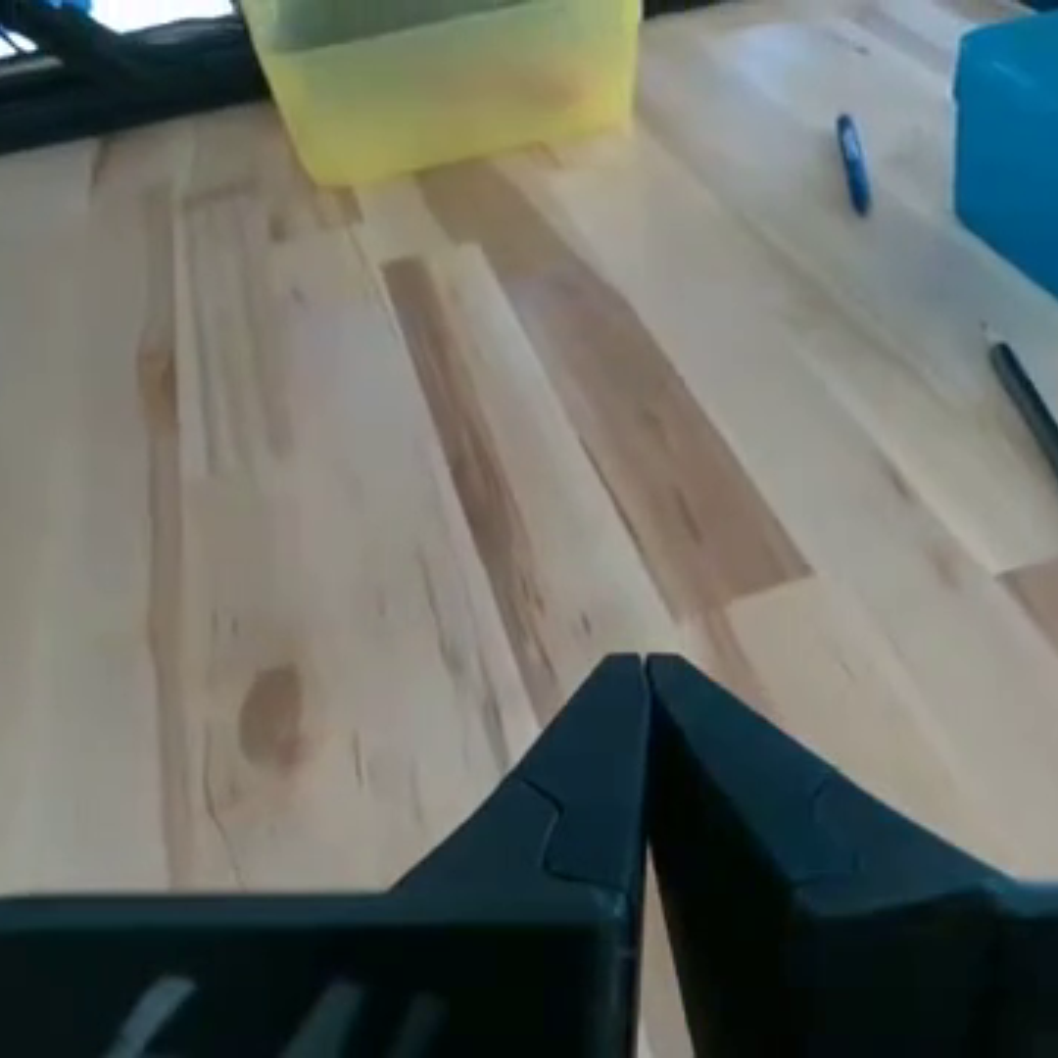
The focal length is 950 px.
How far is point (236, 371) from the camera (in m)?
0.364
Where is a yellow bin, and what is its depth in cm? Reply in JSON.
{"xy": [415, 83], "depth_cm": 43.9}
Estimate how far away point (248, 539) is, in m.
0.298
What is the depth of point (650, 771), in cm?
8.1
